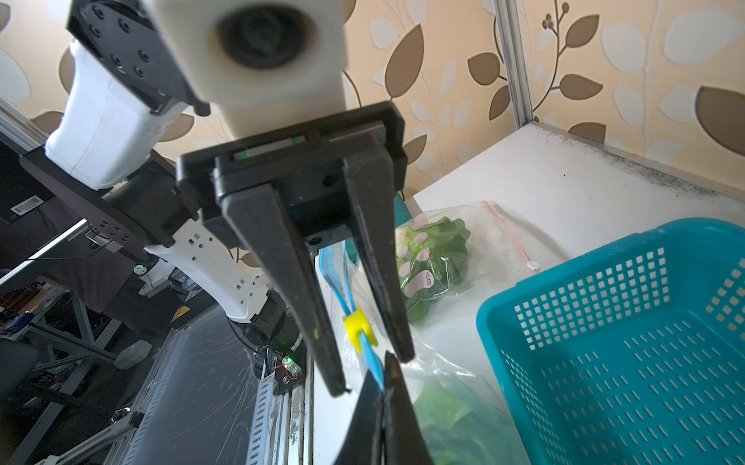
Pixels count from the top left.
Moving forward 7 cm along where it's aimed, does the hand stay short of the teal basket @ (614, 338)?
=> yes
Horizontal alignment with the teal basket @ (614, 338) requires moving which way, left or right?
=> Relative to my fingers, the teal basket @ (614, 338) is on my right.
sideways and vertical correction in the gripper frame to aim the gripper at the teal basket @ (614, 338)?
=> In the tool frame, pointing the fingers straight at the teal basket @ (614, 338) calls for a shift of 28.7 cm right and 16.8 cm down.
